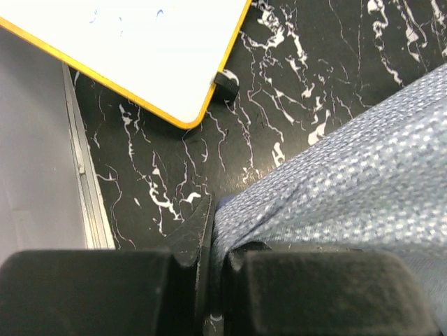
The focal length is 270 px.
1. Which one is more distant from the lens: point (364, 62) or the pillowcase seen at (335, 189)?
point (364, 62)
2. Estimate the true distance between the board seen at (139, 49) and point (132, 72). In cm, please.
about 2.3 centimeters
3. how far apart the pillowcase seen at (335, 189) and point (143, 208)
In cm, please.
about 25.2 centimeters
4. Work out which of the board seen at (139, 49) and point (317, 32) is closer to the camera.
the board seen at (139, 49)
5. Distance from camera to point (143, 208): does it exceed 10 centimeters? (yes/no)
yes
6. What's the distance from my viewpoint to point (309, 55)? In cm, please.
about 33.4 centimeters
